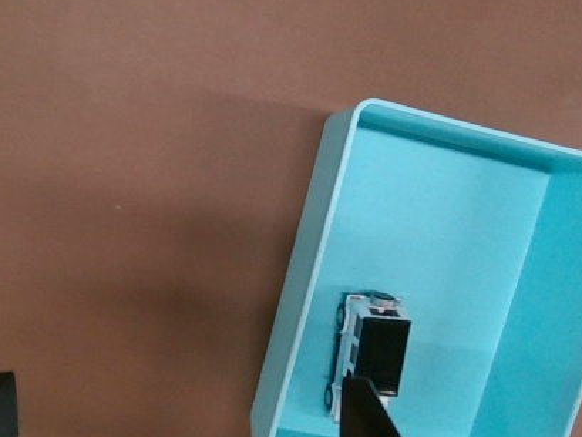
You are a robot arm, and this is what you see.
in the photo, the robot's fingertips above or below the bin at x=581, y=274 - below
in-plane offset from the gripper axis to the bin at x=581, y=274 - right: 0.314 meters, down: 0.043 meters
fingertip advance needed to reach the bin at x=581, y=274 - 0.284 meters
